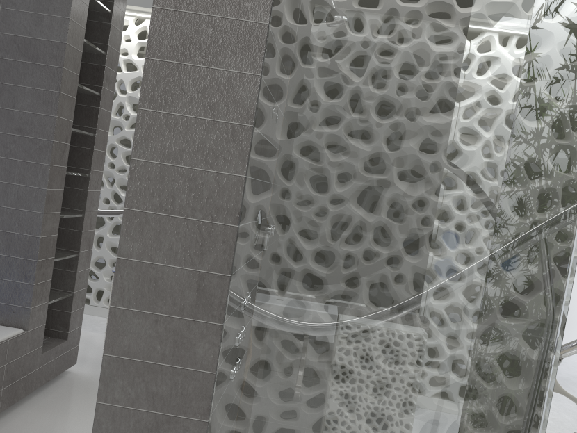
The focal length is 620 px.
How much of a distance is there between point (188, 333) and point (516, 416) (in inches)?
35.3

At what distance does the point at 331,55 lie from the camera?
161cm

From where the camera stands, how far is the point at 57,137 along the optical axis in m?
3.44

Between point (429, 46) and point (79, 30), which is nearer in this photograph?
point (429, 46)

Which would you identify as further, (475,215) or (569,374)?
(569,374)

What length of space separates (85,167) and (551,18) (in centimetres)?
312

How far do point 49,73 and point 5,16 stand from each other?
385 millimetres

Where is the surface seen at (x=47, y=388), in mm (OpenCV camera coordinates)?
(-1501, 1071, 3854)

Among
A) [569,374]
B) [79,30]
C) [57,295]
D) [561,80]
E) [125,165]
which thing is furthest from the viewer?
[569,374]

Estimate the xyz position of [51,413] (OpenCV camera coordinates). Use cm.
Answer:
(-134, 111, 349)

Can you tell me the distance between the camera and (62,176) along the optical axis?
3.59m

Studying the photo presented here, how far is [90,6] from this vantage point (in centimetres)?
385

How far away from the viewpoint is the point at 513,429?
160cm

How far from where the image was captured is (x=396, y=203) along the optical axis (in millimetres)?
1606

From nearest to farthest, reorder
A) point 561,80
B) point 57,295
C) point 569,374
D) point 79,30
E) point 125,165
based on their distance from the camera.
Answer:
point 561,80 < point 79,30 < point 57,295 < point 125,165 < point 569,374

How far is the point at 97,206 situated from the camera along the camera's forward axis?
4.19 metres

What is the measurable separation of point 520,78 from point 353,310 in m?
0.74

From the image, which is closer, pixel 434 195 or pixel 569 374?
pixel 434 195

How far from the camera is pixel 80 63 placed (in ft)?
11.8

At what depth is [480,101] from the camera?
1585mm

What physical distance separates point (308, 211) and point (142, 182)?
448 mm

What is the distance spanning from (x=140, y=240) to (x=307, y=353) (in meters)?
0.54

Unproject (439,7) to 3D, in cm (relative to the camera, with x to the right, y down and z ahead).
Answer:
(39, -54, 158)
